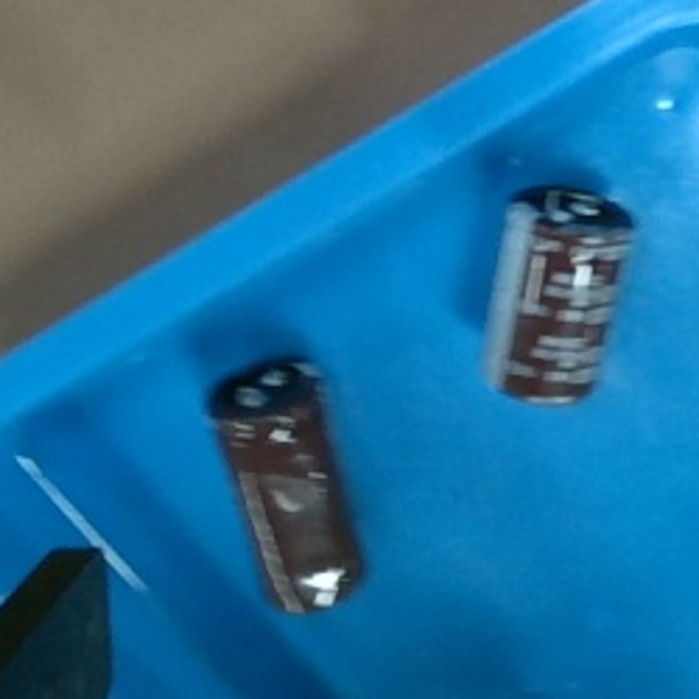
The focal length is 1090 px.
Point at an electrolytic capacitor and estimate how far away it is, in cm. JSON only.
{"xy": [267, 412], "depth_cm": 26.4}
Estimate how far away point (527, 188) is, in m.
0.269
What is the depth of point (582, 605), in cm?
31.8
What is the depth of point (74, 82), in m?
0.261
